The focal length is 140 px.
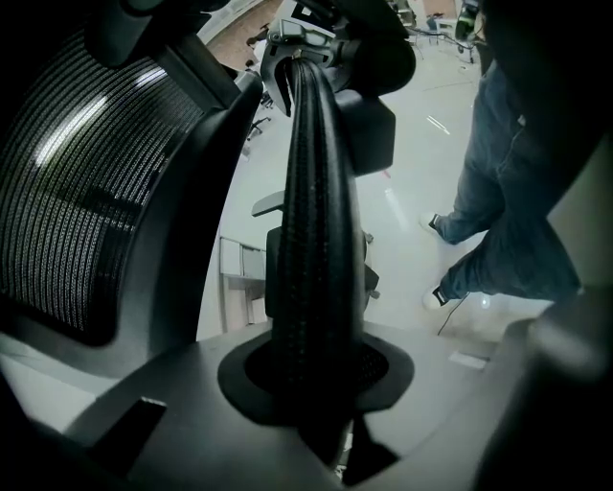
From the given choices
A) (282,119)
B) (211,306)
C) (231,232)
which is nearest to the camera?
(211,306)

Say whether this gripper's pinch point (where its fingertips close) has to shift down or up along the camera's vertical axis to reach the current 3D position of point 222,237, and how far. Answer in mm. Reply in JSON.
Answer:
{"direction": "up", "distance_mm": 94}

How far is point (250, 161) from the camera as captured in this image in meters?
2.34

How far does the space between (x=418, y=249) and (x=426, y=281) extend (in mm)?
216

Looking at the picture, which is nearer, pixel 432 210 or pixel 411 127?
pixel 432 210

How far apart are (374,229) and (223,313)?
1079 millimetres

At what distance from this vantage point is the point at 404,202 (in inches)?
37.36

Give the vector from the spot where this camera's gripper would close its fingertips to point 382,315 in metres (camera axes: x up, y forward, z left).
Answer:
(-0.412, 0.731, -0.479)

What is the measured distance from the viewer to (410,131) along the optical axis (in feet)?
3.39

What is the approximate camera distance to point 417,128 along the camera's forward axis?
1.00 meters

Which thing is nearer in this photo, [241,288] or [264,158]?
[241,288]

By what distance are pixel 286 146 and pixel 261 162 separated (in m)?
0.50

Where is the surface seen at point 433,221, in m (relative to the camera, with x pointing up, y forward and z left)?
(0.157, 0.780, -0.826)

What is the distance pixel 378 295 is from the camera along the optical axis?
888mm

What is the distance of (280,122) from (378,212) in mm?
2781

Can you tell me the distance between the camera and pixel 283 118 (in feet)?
7.64

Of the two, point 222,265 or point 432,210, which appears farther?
point 432,210

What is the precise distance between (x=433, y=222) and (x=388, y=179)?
50.2 cm

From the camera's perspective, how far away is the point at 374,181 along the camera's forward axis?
3.626 feet

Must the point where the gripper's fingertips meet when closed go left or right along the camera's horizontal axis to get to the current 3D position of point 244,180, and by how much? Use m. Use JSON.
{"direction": "left", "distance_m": 1.095}

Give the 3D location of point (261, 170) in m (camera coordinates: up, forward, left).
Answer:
(1.159, 2.046, 0.729)

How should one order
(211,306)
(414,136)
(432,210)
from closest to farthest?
(211,306), (432,210), (414,136)

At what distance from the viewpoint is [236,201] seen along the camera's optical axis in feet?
7.03

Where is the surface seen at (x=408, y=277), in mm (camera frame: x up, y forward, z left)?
(-216, 827, -651)

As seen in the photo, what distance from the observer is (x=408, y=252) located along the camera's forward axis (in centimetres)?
86.5

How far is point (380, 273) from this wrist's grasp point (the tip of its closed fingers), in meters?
0.95

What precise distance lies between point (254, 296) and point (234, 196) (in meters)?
1.93
